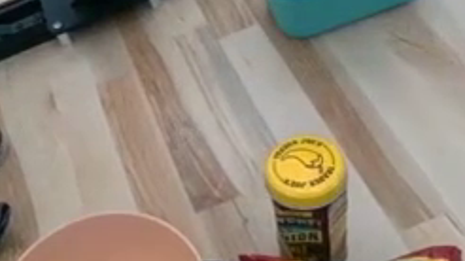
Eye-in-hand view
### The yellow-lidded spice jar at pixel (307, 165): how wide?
1.7 inches

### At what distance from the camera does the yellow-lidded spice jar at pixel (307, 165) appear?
14.7 inches

